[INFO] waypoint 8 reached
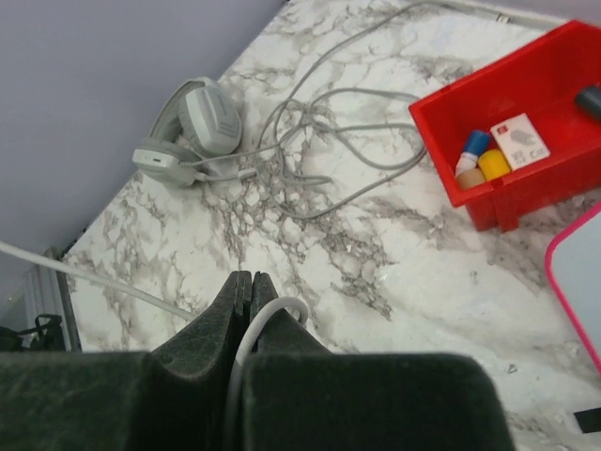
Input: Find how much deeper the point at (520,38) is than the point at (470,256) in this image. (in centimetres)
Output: 7.7 cm behind.
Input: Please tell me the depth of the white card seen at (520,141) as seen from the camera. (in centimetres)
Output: Around 38.4 cm.
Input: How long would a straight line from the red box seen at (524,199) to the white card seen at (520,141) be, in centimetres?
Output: Around 7.3 cm.
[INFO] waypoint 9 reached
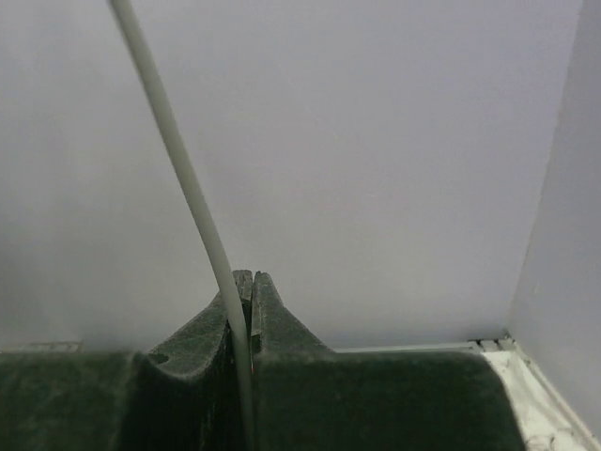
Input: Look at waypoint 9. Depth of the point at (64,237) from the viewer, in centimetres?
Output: It's 59.0 cm away.
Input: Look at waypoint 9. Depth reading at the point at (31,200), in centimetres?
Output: 56.0 cm or so.
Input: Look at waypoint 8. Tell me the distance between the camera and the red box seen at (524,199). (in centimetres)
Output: Its depth is about 34.1 cm.
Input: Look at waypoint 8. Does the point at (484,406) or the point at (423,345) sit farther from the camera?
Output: The point at (423,345) is the farther one.
